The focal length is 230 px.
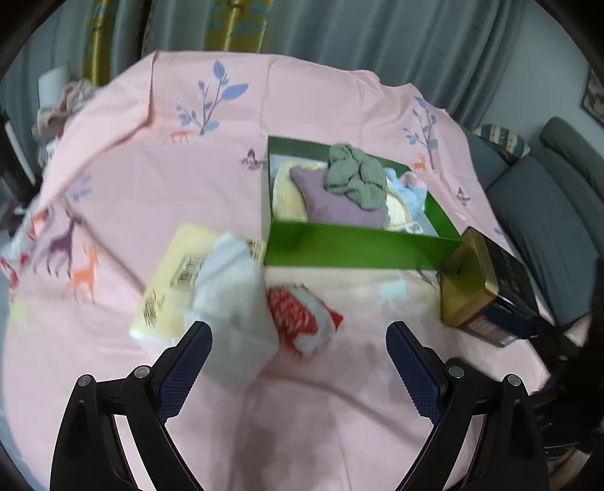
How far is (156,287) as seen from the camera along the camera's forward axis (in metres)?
0.152

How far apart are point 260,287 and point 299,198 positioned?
0.407ft

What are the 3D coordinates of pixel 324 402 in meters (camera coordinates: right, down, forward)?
(0.021, 0.123, 0.171)

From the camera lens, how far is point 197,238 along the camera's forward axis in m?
0.194

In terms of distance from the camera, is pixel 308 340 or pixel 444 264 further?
pixel 444 264

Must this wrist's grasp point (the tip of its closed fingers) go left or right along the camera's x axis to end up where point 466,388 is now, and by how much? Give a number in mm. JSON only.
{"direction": "right", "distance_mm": 56}

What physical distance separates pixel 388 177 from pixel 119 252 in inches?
15.08

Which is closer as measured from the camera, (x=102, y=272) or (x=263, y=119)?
(x=102, y=272)

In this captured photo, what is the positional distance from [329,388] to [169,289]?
6.14 inches

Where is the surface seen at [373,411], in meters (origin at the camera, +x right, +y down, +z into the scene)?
(0.068, 0.141, 0.172)

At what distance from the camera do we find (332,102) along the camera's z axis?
47.0 centimetres

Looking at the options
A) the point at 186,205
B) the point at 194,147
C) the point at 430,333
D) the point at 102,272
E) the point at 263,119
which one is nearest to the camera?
the point at 102,272

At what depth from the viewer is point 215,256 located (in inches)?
6.97

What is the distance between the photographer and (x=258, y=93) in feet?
1.384

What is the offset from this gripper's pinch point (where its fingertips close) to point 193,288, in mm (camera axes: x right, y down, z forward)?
(-77, -12, 26)

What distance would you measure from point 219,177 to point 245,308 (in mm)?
251

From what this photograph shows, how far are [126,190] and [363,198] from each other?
0.341 m

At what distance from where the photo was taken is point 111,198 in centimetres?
25.2

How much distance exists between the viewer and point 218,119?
437 millimetres

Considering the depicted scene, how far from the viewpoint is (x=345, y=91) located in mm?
467

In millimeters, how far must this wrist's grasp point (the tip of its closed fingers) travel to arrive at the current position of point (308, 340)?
65

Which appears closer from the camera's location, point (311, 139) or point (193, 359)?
point (193, 359)

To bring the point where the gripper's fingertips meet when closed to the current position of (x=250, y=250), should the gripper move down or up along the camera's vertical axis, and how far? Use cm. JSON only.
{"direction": "up", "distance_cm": 4.2}

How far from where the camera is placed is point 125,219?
0.787 feet

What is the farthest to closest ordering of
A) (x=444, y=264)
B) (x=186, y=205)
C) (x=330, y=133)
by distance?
(x=330, y=133)
(x=444, y=264)
(x=186, y=205)

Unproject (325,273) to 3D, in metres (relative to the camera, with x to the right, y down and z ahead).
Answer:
(0.030, 0.018, 0.269)

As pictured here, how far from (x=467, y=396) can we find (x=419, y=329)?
219 mm
